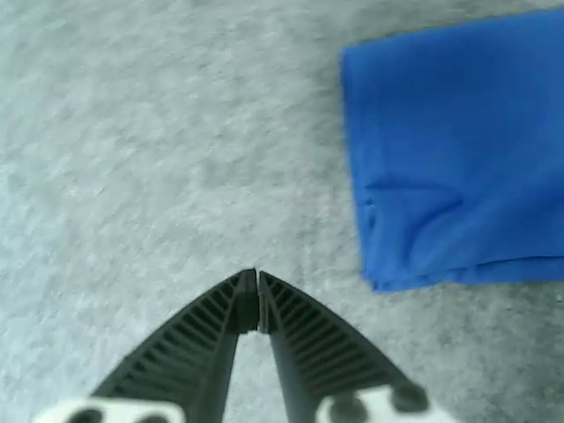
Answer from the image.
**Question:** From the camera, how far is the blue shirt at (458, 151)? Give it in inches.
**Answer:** Looks like 8.6in.

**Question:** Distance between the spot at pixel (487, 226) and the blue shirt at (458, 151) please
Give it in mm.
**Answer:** Estimated: 44mm.

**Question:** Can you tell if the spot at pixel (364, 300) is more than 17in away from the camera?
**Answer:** nope

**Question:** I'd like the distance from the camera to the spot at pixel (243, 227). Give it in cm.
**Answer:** It's about 25.0cm away.

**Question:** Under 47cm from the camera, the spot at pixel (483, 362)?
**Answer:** yep

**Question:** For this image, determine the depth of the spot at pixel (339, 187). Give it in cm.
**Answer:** Somewhere near 23.9cm.

